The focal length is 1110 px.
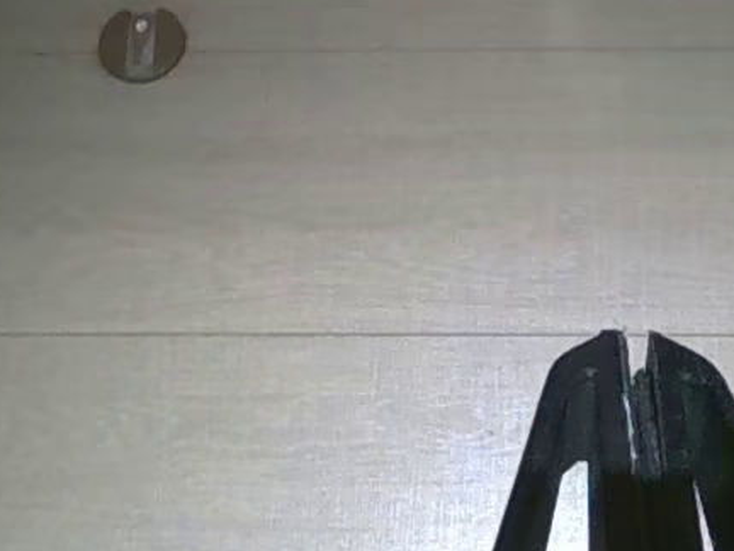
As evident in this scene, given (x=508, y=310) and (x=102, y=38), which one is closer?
(x=508, y=310)

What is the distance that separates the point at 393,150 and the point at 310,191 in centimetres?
5.9

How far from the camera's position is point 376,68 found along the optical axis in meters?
0.756

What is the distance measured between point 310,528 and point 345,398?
81 millimetres

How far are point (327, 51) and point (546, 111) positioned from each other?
15.1cm

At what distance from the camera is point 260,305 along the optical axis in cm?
71.0

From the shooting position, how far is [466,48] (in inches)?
29.57

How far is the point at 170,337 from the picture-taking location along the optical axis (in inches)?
28.02

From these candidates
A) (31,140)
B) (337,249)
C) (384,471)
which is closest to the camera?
(384,471)

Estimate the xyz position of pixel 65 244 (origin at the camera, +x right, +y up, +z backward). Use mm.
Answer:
(-187, 17, -746)

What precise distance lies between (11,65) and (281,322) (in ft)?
0.860

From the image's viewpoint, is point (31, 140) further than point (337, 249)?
Yes

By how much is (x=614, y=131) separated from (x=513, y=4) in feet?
0.373

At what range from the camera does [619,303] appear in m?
0.673

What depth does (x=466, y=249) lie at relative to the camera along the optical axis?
0.701 metres

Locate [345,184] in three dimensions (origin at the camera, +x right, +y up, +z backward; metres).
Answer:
(-0.011, 0.056, -0.730)

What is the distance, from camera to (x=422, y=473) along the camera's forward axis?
65.5 centimetres

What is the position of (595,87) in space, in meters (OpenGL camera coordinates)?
(0.150, 0.121, -0.726)

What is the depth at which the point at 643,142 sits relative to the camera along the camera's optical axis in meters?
0.708

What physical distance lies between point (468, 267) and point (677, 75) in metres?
0.188

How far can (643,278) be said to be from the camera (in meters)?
0.676

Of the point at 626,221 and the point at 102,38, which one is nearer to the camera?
the point at 626,221

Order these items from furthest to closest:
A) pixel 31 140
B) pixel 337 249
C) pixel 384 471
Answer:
pixel 31 140, pixel 337 249, pixel 384 471
